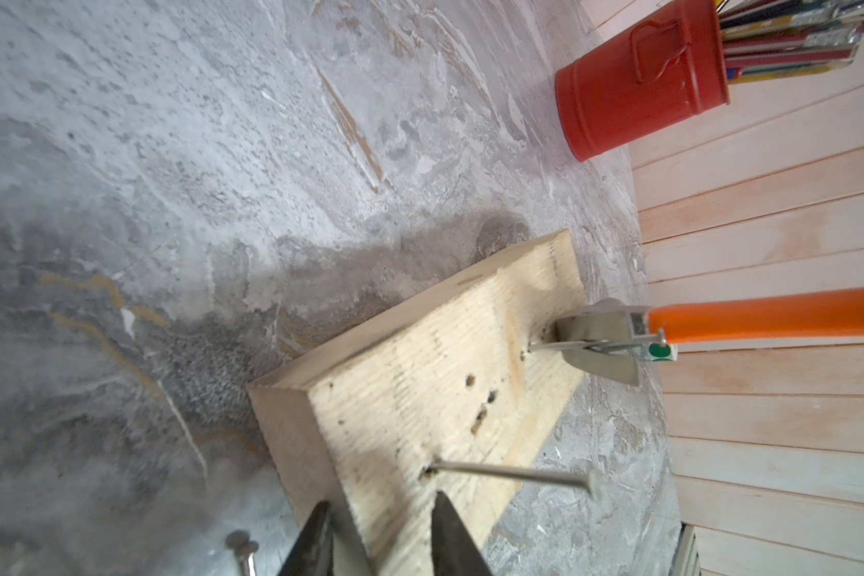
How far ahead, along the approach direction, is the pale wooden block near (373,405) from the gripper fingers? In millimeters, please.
About 11 millimeters, forward only.
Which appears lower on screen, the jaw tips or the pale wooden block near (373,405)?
The jaw tips are lower in the photo.
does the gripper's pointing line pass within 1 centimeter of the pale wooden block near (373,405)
no
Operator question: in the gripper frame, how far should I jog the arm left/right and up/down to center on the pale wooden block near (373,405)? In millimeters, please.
The gripper should go 3 millimeters to the left and 25 millimeters up.
